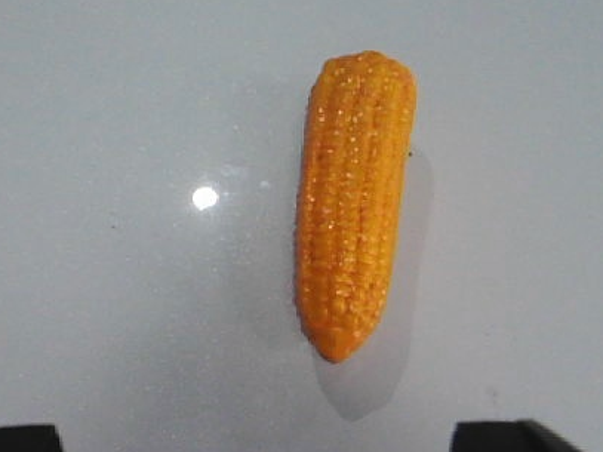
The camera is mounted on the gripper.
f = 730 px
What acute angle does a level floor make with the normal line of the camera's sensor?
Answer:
61°
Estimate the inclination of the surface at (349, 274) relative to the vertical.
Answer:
73°
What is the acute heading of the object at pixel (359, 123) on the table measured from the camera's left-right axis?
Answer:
80°
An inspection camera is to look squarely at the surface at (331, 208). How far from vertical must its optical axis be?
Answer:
9°
